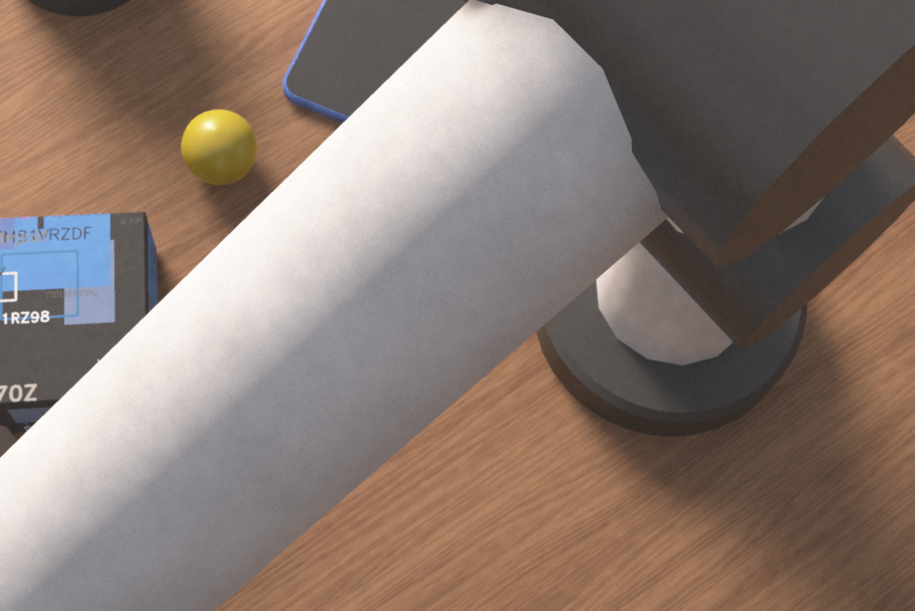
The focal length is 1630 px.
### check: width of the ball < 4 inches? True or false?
true

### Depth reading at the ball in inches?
33.1 inches

